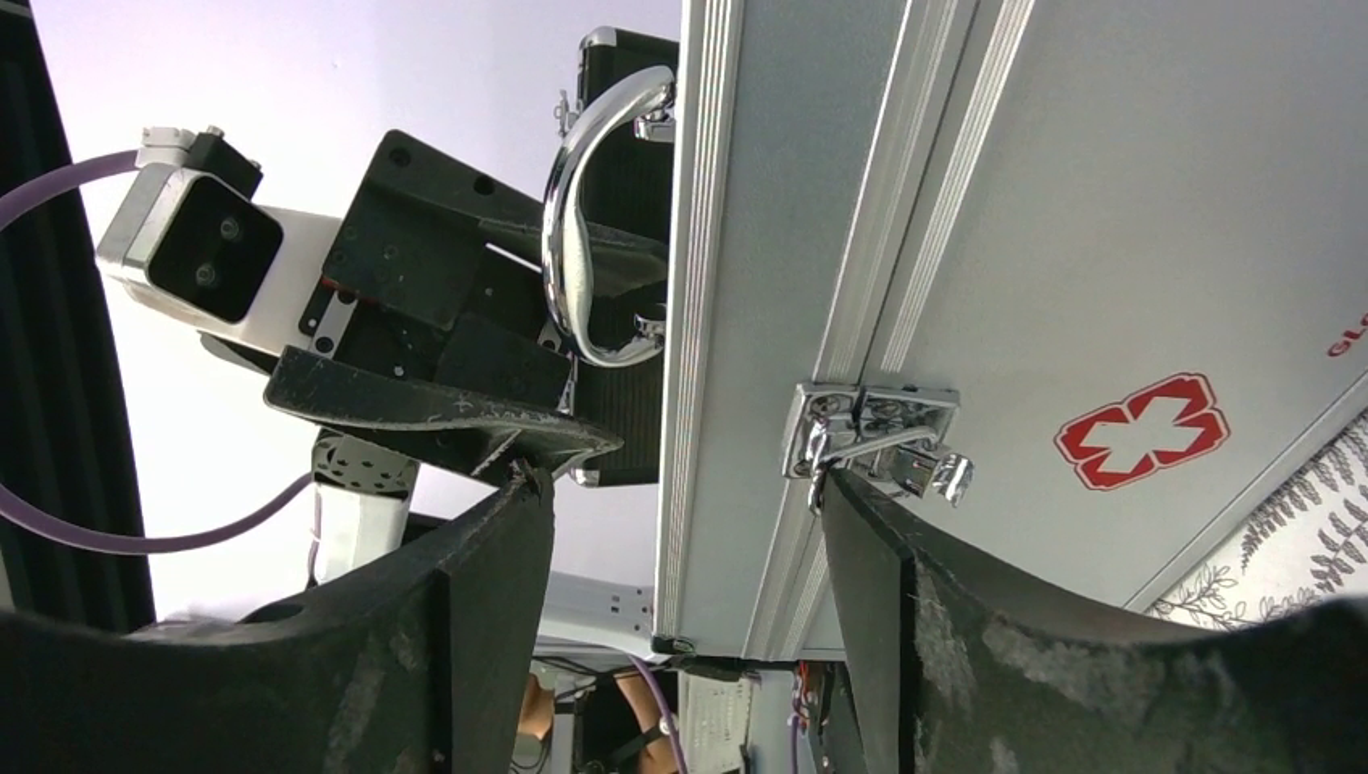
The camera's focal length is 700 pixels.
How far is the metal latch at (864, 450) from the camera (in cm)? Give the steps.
Physical size ≈ 4.2 cm
Opposite edges: (788, 447), (966, 456)
Size in pixels = √((966 − 788)² + (456 − 447)²) = 178 px
Distance from the camera = focal length × physical size ÷ size in pixels = 700 × 4.2 ÷ 178 = 16.5 cm
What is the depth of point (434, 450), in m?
0.261
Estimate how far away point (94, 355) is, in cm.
89.5
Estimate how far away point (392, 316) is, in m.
0.270
